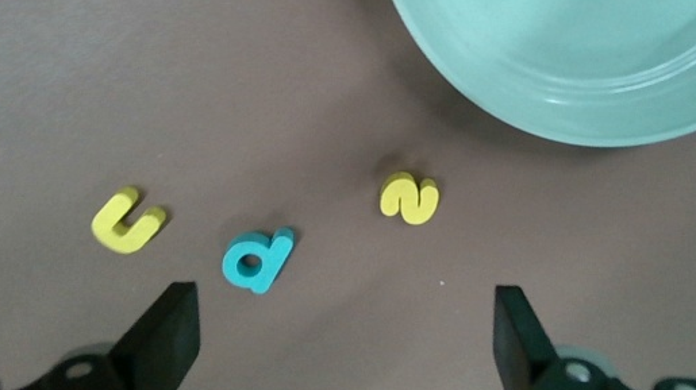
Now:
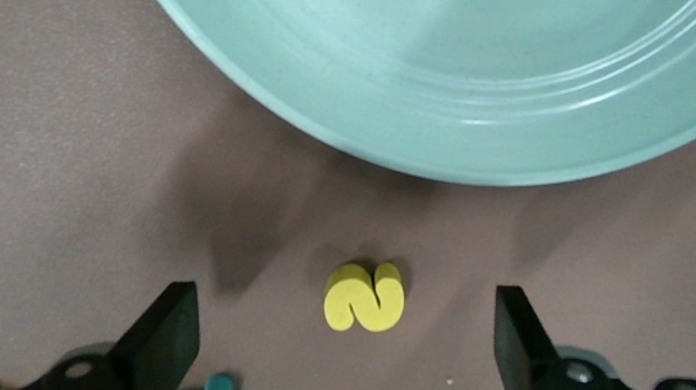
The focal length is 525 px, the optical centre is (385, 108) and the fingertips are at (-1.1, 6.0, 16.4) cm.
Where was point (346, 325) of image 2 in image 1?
[392, 213]
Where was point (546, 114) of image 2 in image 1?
[570, 103]
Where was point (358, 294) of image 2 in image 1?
[407, 192]
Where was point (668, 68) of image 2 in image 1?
[653, 96]
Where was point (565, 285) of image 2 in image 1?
[556, 228]
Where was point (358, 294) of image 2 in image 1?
[408, 192]
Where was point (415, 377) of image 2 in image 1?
[422, 269]
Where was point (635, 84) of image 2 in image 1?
[629, 101]
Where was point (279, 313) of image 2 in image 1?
[346, 193]
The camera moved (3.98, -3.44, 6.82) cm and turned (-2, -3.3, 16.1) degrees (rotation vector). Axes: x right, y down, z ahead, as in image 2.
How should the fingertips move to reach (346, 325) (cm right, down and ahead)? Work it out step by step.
In image 1: (392, 213)
Lens distortion: small
With the camera's turn undone = (392, 213) rotated by (2, 3.3, -16.1) degrees = (448, 184)
Shift in y = 184 - 325 = -141 px
Pixels from centre = 184 - 108 = 76 px
Depth = (focal length * move down - pixels from centre * move ahead) / shift = (525 * (-3.44) - 76 * 6.82) / (-141) = (-1806 - 518.32) / (-141) = -2324.32 / (-141) = 16.5 cm
Right of the camera = (x - centre x) * depth / focal length = (346 - 385) * 16.5 / 525 = -1.2 cm
Down from the camera = (y - centre y) * depth / focal length = (325 - 108) * 16.5 / 525 = 6.8 cm
Offset = (right, down, depth) - fingertips = (-1.2, 6.8, 16.5) - (-1.1, 6.0, 16.4) = (-0.1, 0.8, 0.1) cm
Is that point where the fingertips would close? yes
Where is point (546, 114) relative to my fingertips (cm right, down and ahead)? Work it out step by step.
In image 1: (570, 103)
Lens distortion: small
With the camera's turn undone = (570, 103) rotated by (2, 3.3, -16.1) degrees = (593, 28)
Shift in y = 28 - 114 = -86 px
Pixels from centre = 28 - 108 = -80 px
Depth = (focal length * move down - pixels from centre * move ahead) / shift = (525 * (-3.44) - (-80) * 6.82) / (-86) = (-1806 - (-545.6)) / (-86) = -1260.4 / (-86) = 14.7 cm
Right of the camera = (x - centre x) * depth / focal length = (546 - 385) * 14.7 / 525 = 4.5 cm
Down from the camera = (y - centre y) * depth / focal length = (114 - 108) * 14.7 / 525 = 0.2 cm
Offset = (right, down, depth) - fingertips = (4.5, 0.2, 14.7) - (-1.1, 6.0, 16.4) = (5.6, -5.8, -1.7) cm
Is that point where the fingertips would close? no
